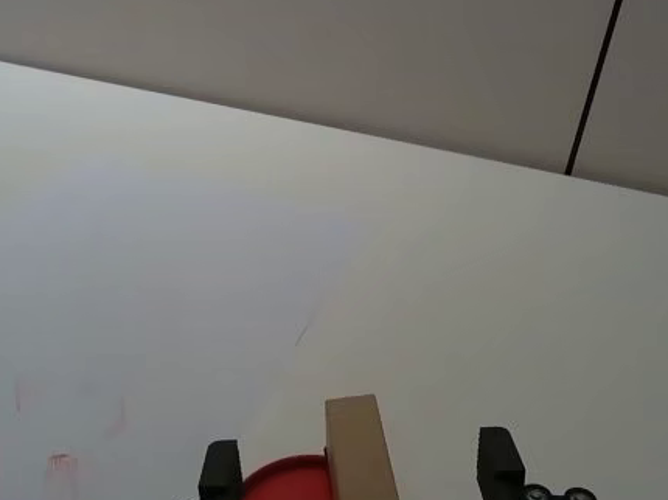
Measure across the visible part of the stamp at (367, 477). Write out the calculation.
Real span: about 2.0 cm
Opposite edges: (331, 483), (393, 474)
Apparent span = sqrt((393 - 331)^2 + (483 - 474)^2) = 63 px
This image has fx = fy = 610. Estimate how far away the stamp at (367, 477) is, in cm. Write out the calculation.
Distance = focal length * real span / apparent span = 610 * 2.0 / 63 = 19.4 cm
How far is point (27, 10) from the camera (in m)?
0.530
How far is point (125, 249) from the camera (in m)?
0.351
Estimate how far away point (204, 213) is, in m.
0.386
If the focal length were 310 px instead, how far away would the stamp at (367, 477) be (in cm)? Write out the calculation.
Distance = focal length * real span / apparent span = 310 * 2.0 / 63 = 9.8 cm
